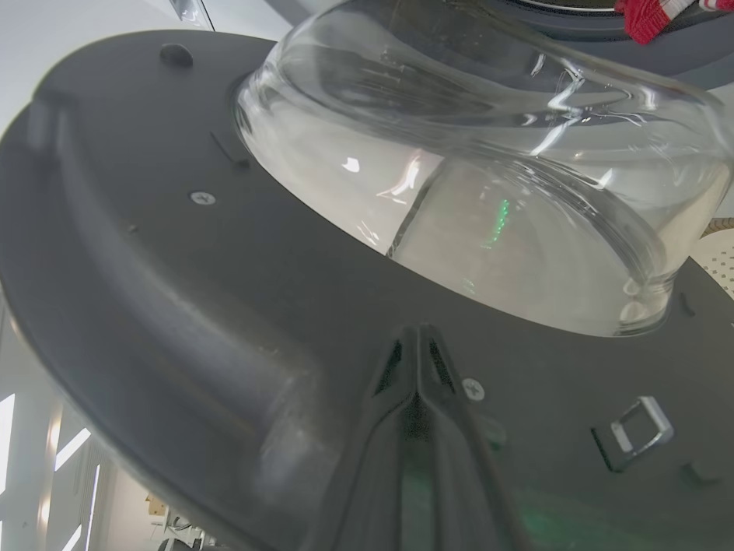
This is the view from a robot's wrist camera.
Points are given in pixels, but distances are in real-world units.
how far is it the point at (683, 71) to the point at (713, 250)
0.241 m
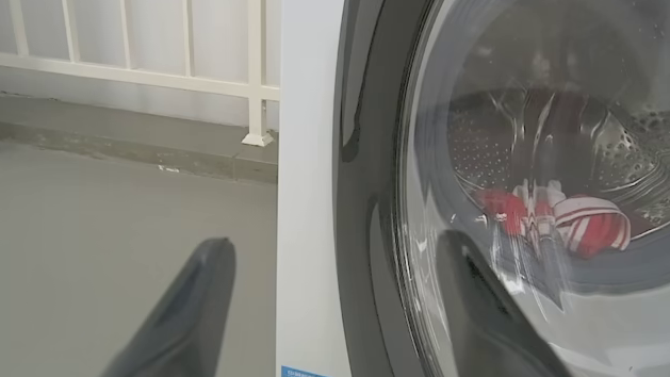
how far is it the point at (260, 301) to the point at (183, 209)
0.346 m
